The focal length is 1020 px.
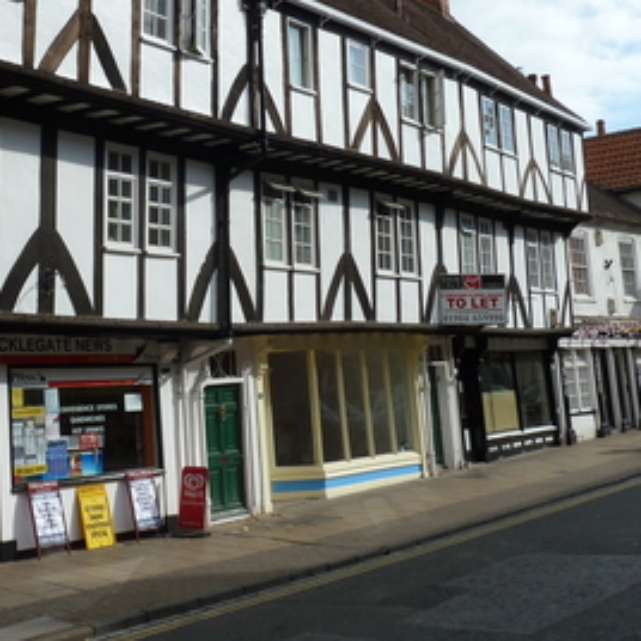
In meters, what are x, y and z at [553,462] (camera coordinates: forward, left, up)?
(24.21, -5.10, -3.11)

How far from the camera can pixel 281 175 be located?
18263 millimetres

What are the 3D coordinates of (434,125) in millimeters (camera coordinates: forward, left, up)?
(22417, -2447, 4234)

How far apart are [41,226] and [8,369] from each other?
2.02 metres

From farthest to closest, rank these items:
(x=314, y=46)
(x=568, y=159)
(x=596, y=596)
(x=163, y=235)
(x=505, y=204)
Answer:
1. (x=568, y=159)
2. (x=505, y=204)
3. (x=314, y=46)
4. (x=163, y=235)
5. (x=596, y=596)

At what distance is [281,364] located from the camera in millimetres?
19402

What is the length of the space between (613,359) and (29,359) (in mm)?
23126

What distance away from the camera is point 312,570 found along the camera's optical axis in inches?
489

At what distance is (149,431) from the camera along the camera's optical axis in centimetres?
1600

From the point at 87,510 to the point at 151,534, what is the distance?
138 centimetres

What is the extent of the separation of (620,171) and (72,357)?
3026cm

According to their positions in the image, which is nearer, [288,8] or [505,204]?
[288,8]

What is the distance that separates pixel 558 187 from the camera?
94.4ft

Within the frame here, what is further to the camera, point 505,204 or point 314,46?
point 505,204

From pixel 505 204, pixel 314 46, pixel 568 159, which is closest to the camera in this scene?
pixel 314 46

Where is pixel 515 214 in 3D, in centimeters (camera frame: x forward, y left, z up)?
(2642, -483, 270)

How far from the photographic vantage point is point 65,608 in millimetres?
10481

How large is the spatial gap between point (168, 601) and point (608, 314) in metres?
24.7

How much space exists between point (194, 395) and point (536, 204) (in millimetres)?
12911

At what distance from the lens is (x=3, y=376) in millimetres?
13454

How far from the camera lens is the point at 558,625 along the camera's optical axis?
9060mm

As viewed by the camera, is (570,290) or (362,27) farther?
(570,290)

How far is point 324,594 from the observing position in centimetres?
1111
